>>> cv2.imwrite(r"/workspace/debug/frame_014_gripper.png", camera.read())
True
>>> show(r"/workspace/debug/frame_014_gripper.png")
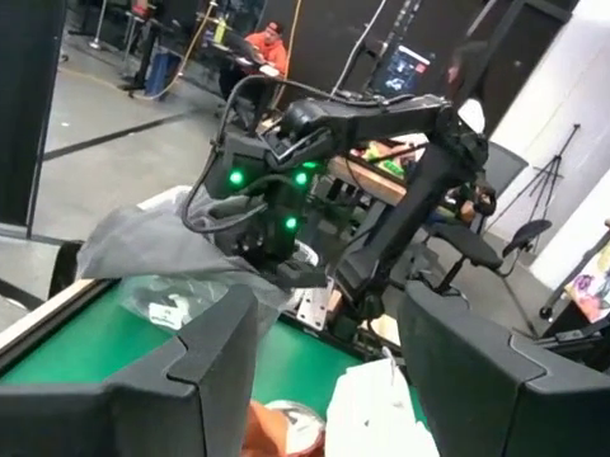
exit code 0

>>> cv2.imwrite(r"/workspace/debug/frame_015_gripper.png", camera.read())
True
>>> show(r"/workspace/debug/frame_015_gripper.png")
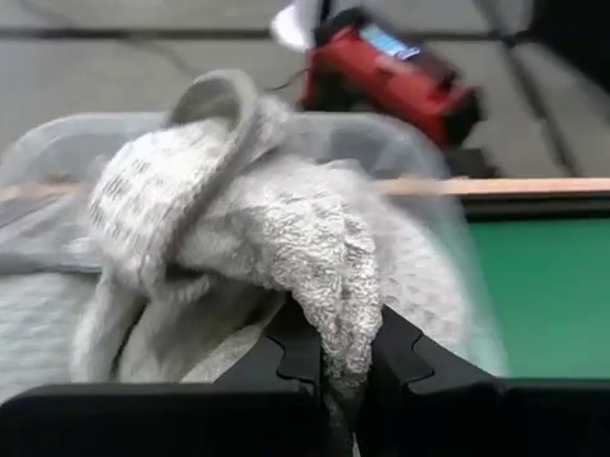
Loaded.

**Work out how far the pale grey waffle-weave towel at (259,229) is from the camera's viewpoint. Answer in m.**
0.090

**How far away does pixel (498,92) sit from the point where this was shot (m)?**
1.717

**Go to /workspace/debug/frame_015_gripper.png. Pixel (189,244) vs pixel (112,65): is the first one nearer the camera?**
yes

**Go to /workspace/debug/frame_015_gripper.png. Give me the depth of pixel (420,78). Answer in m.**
1.112

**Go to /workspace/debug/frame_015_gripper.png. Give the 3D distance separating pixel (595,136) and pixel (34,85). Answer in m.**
2.166

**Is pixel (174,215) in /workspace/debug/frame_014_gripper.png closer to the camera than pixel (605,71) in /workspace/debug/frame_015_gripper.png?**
yes

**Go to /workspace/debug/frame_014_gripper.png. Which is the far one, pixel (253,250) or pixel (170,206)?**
pixel (170,206)

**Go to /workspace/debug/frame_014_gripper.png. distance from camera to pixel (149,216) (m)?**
0.551

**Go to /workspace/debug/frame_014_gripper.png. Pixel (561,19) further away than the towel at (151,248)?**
yes

